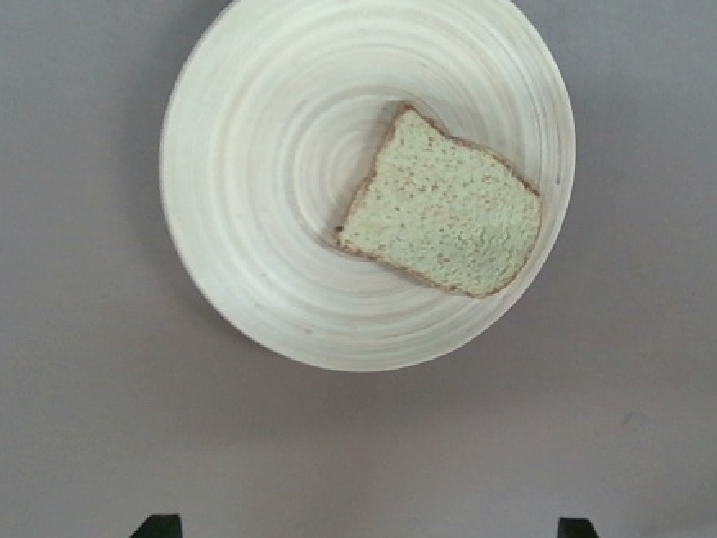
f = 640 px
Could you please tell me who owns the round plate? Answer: Can't tell from the photo.
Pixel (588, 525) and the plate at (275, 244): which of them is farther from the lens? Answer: the plate at (275, 244)
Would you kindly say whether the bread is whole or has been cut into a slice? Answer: The bread has been cut into a slice.
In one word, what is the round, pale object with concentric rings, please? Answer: Plate
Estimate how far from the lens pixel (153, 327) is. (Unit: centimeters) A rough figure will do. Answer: 50 cm
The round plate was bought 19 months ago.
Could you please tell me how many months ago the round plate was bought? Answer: The round plate was bought 19 months ago.
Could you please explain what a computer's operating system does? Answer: An operating system manages a computer's hardware and lets other programs run on it.
